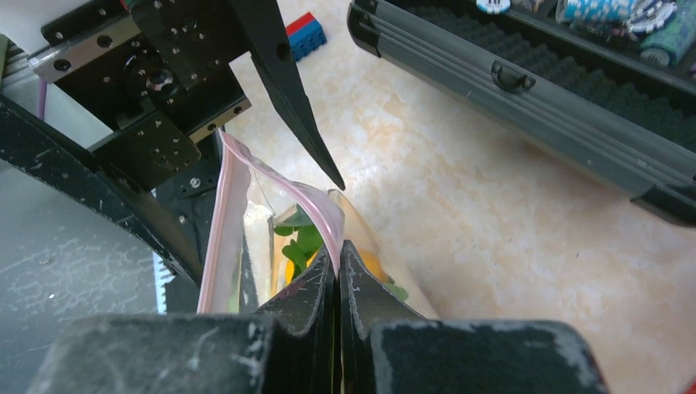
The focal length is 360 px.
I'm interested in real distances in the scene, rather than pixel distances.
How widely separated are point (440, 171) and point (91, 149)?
35.6 centimetres

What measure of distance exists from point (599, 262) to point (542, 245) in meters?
0.057

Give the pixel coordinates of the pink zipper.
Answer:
(324, 209)

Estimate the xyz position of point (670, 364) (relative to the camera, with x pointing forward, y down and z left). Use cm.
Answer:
(33.0, 15.4, -30.2)

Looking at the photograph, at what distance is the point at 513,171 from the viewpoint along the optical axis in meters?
0.419

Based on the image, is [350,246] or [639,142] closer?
[350,246]

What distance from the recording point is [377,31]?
12.43 inches

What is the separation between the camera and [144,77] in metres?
0.182

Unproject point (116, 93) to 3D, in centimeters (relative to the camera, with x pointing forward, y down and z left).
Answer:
(17.8, -5.4, 11.8)

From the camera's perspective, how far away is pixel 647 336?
34.0cm

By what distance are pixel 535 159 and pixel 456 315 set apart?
205mm

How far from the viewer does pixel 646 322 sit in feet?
1.128

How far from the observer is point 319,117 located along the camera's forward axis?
19.70 inches

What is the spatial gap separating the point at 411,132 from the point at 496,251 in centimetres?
18.1

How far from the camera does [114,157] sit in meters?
0.188

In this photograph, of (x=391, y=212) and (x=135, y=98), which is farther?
(x=391, y=212)

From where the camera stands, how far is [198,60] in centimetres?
17.8

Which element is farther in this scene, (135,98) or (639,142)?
(639,142)
